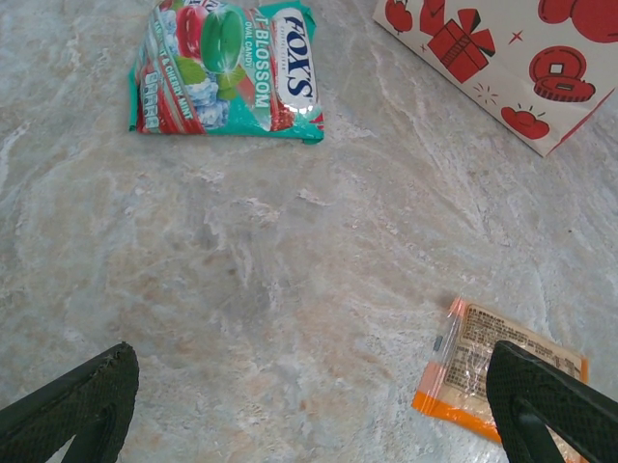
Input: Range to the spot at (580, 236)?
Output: 29.7 cm.
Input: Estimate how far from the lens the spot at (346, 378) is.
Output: 23.1 cm.
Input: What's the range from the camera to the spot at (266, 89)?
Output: 28.2 cm.
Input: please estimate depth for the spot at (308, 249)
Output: 26.3 cm.
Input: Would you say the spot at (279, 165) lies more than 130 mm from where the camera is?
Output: Yes.
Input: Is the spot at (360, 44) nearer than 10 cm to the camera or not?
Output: No.
